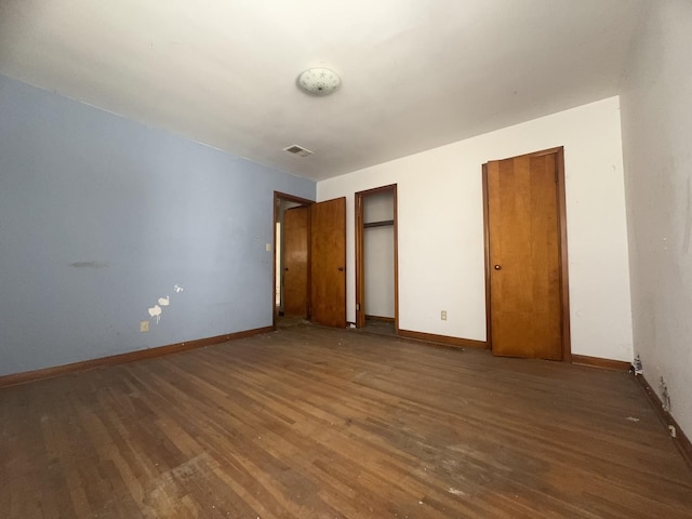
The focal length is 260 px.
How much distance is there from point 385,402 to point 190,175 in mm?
3274

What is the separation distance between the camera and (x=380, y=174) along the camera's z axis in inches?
158

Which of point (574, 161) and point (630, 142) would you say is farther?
point (574, 161)

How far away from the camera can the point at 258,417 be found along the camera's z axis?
63.7 inches

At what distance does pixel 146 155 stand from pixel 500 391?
159 inches

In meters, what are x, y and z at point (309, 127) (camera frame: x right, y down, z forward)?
(-0.40, -1.47, 2.90)

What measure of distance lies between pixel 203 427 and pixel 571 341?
318 cm

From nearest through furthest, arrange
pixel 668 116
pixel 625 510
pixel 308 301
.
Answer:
pixel 625 510
pixel 668 116
pixel 308 301

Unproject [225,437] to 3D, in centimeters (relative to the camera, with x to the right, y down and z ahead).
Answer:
(-66, 97, 143)

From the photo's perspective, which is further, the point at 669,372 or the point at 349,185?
the point at 349,185

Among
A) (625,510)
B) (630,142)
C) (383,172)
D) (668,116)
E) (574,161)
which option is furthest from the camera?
(383,172)

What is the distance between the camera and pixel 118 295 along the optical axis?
2.62 meters

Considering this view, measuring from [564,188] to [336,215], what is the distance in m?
2.93

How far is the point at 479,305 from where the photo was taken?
304cm

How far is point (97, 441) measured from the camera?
1405mm

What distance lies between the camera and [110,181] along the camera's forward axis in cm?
260

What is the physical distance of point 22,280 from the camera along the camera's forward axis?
2.15m

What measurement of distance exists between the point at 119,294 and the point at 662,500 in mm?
3898

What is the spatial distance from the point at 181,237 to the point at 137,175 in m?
0.75

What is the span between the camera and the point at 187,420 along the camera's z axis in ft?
5.25

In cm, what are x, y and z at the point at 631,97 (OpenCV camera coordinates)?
(221, -125, 203)

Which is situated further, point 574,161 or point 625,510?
point 574,161

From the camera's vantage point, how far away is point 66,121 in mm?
2385
